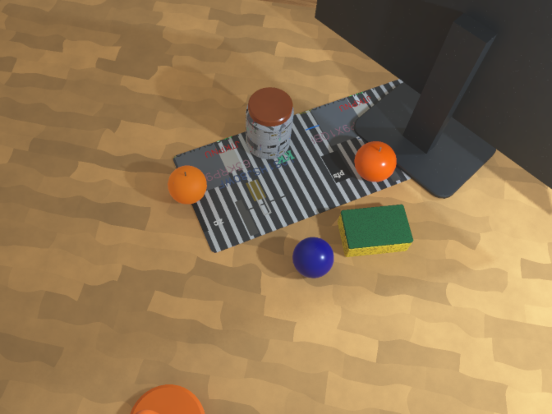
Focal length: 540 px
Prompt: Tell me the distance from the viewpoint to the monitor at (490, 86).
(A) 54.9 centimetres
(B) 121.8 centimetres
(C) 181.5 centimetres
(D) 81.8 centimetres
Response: D

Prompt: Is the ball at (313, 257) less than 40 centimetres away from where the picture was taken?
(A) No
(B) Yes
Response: A

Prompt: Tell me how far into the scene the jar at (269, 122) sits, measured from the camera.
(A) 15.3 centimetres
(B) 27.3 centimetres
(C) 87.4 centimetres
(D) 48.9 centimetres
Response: C

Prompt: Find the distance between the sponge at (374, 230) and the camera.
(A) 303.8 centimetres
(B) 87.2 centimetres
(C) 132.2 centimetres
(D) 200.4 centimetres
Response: B

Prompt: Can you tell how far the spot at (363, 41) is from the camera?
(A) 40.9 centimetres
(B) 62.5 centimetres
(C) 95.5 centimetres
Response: C

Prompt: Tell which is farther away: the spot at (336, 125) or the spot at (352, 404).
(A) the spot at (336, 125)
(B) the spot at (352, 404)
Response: A

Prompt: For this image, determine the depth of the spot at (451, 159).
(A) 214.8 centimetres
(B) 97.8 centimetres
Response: B

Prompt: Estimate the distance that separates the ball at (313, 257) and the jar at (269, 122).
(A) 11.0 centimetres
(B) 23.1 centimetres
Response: B

